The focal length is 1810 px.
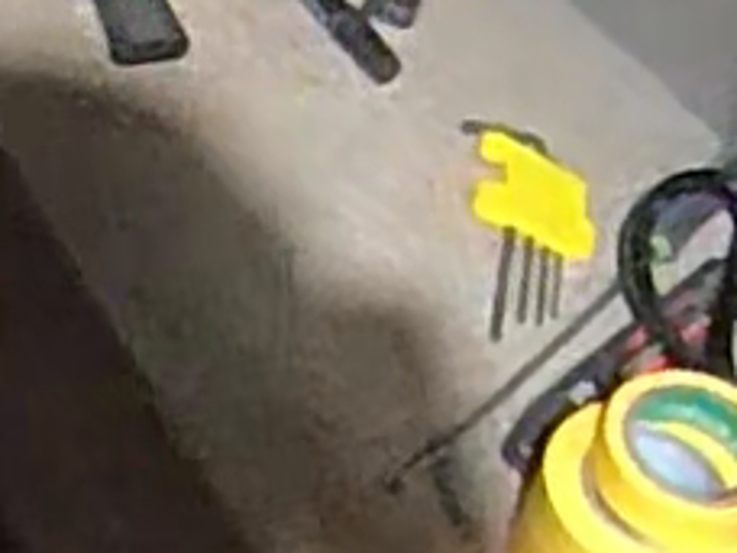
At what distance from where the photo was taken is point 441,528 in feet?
2.019

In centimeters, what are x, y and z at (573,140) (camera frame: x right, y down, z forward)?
(7.9, -5.3, 73.0)

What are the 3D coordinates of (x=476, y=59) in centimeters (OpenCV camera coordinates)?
(4.3, -8.8, 75.3)

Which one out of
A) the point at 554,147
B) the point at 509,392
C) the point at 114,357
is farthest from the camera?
the point at 554,147

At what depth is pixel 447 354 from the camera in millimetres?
653

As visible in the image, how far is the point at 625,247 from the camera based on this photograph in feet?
2.289

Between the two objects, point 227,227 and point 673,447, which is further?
point 227,227

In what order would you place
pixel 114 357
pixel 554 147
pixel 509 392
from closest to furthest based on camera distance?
pixel 114 357 → pixel 509 392 → pixel 554 147

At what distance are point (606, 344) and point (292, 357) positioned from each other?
0.377ft

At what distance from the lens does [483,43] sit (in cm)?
76.1

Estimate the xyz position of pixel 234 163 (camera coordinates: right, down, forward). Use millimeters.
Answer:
(-51, -43, 693)

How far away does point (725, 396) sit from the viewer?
1.910 feet

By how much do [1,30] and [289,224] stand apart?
0.497ft

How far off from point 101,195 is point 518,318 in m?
0.158

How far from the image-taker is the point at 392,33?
0.755 meters

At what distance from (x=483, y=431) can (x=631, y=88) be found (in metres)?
0.180

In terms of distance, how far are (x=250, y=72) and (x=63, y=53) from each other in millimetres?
76

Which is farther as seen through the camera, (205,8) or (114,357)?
(205,8)

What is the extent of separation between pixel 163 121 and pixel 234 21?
68 mm

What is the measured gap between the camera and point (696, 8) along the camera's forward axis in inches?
89.36

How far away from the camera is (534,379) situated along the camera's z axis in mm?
658

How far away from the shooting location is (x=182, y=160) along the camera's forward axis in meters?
0.691
